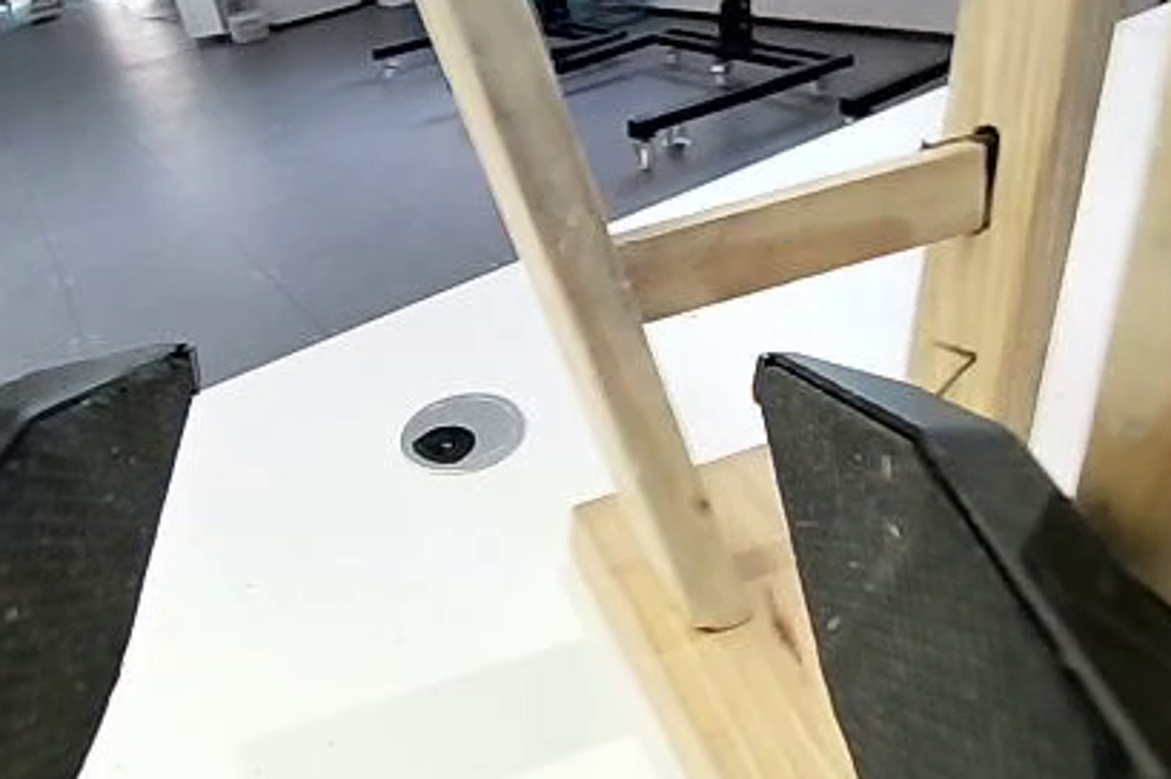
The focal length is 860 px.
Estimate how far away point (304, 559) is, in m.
0.33
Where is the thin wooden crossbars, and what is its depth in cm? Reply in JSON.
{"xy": [800, 224], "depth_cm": 20.1}
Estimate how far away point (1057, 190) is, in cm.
19.9
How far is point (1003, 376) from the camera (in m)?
0.22
